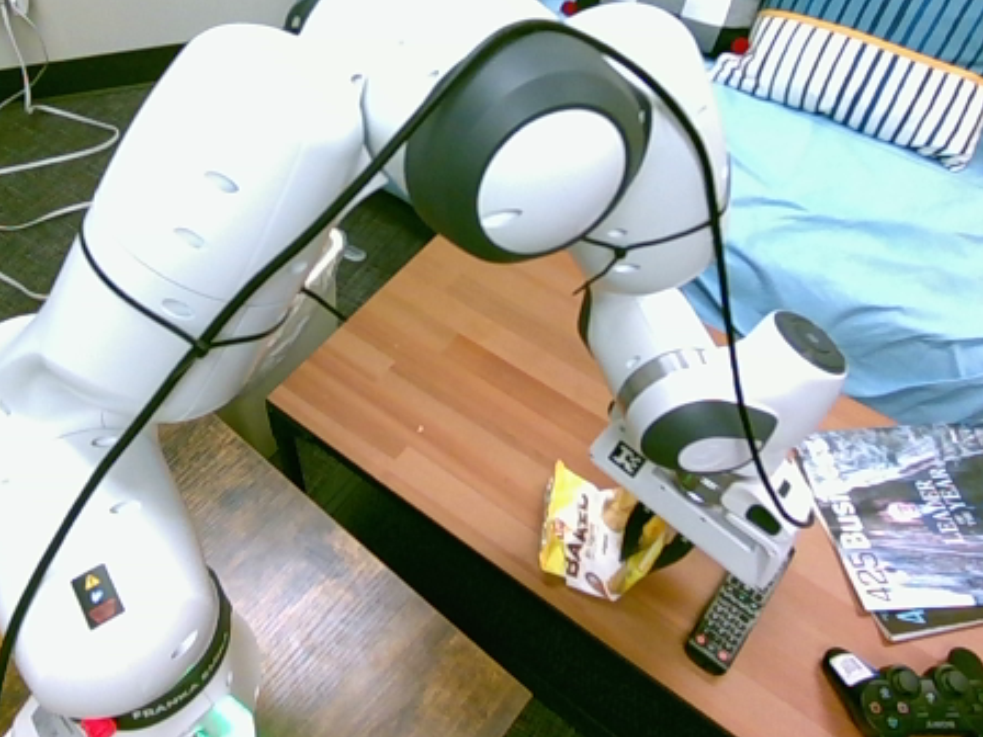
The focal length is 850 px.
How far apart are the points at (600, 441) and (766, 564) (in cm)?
17.7
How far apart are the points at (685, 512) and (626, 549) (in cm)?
10.4
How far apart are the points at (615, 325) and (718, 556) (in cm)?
25.9
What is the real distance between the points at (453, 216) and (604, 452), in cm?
55.8
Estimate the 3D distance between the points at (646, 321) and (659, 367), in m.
0.047
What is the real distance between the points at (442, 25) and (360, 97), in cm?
5.4
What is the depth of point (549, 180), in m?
0.343
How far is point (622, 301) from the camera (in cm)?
71.1
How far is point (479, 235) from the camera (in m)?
0.360
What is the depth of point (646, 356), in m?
0.678
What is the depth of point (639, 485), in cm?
82.2
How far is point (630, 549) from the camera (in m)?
0.868
